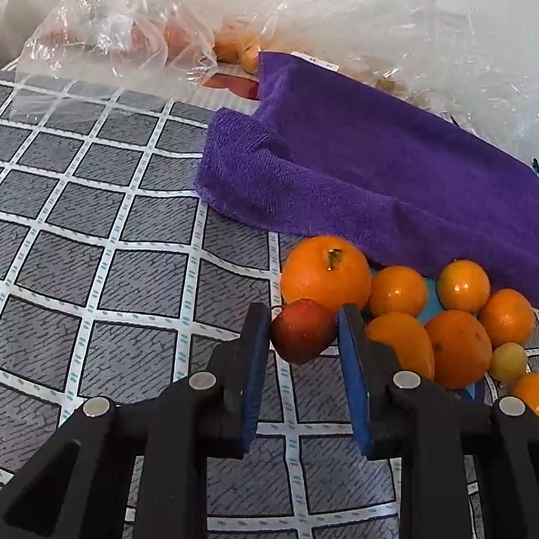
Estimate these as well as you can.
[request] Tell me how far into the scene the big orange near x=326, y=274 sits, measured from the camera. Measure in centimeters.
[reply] The big orange near x=326, y=274 is at a depth of 14.6 centimeters.
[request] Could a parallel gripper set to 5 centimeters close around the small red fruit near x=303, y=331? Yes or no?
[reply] yes
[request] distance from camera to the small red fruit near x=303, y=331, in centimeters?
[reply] Along the camera's viewing axis, the small red fruit near x=303, y=331 is 10.9 centimeters out.
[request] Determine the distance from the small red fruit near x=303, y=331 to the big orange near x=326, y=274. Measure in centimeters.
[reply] The small red fruit near x=303, y=331 and the big orange near x=326, y=274 are 4.1 centimeters apart.
